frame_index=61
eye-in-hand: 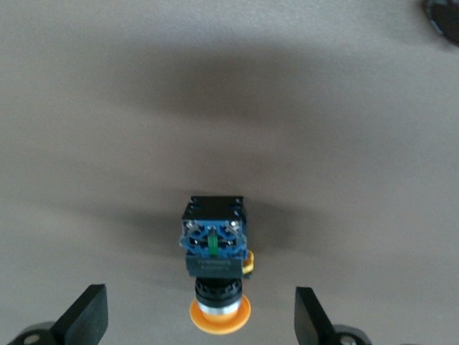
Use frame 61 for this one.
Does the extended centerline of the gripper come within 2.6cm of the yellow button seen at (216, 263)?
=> yes
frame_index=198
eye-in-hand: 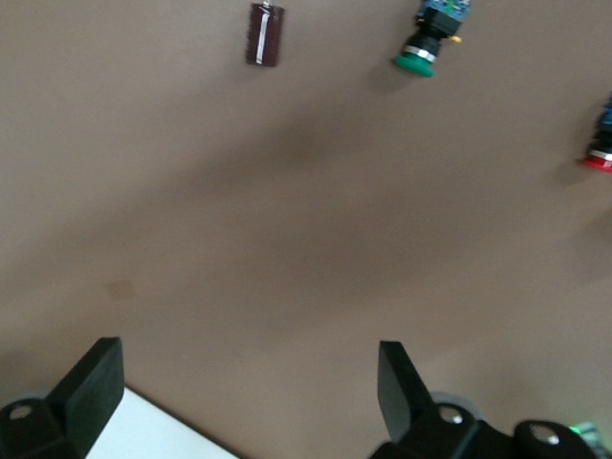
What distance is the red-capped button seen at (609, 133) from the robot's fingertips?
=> 44.5cm
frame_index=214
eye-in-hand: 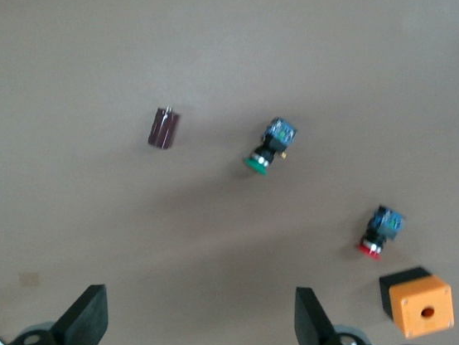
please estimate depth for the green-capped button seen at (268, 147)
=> 44.8cm
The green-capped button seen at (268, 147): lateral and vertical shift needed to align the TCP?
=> right 7.5cm, up 6.8cm
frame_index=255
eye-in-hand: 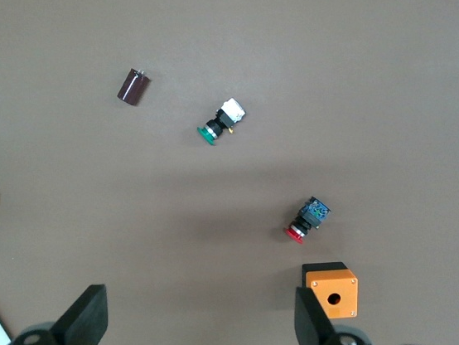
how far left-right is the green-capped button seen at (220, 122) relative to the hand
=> right 0.8cm
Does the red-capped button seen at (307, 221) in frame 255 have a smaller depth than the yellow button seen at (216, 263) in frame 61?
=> no
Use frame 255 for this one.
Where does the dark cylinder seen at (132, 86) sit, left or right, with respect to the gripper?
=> left
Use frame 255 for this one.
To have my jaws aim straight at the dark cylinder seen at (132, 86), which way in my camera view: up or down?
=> up
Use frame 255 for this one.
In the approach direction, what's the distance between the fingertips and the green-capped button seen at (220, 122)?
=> 36.6cm
